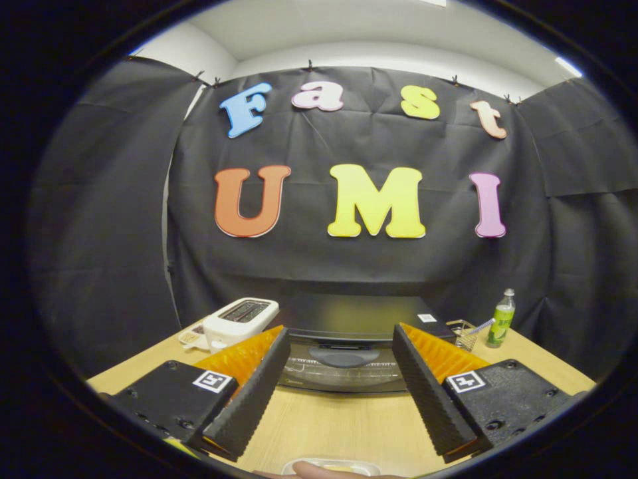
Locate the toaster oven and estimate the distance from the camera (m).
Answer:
(346,346), 0.284 m

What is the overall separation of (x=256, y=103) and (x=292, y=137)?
0.342 m

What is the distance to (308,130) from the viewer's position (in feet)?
2.595

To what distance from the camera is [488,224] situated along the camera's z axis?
2.096 ft

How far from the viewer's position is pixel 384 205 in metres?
0.721

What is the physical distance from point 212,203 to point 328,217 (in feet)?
1.521

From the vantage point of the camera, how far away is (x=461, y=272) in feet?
2.112

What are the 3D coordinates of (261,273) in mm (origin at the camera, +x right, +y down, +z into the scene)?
(-197, 131, 716)

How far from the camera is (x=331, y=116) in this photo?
2.578 feet

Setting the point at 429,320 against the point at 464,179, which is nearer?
the point at 429,320

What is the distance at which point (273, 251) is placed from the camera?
0.726 meters

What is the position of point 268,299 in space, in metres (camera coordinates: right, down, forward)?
(-0.178, 0.230, 0.707)

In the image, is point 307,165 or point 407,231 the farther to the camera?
point 307,165

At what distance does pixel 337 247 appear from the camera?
2.317 feet

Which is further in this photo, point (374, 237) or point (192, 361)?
point (374, 237)

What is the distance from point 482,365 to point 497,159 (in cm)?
105.4

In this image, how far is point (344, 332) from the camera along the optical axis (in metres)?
0.314

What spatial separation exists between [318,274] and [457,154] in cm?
79.1
